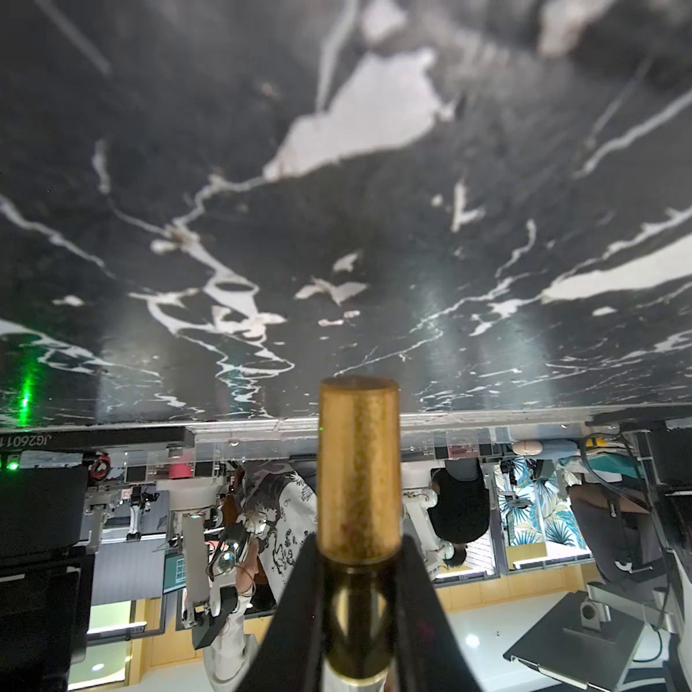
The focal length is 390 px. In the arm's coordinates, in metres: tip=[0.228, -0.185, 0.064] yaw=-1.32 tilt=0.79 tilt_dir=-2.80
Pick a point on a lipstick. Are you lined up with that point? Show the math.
Lipstick: pixel (359, 467)
Spot straight below the gripper: (351, 336)
Gap right in the image ≈ 0.001 m
Gap up in the image ≈ 0.028 m (measured in the arm's xy plane; from this camera angle, the point appears below the landing spot)
Image right, in the arm's axes = (cos(yaw), sin(yaw)) = (cos(-1.32), sin(-1.32)) = (0.248, -0.969)
Image up, in the arm's axes = (-sin(yaw), cos(yaw)) = (0.969, 0.248)
Move = gap right · image right + gap up · image up = 0.001 · (0.248, -0.969) + 0.028 · (0.969, 0.248) = (0.027, 0.006) m
Target = tip + move = (0.228, -0.185) + (0.027, 0.006) = (0.255, -0.179) m
Distance to move = √(0.027² + 0.006²) = 0.028 m
Lined up (within 0.02 m)? 0.028 ≥ 0.02, so no
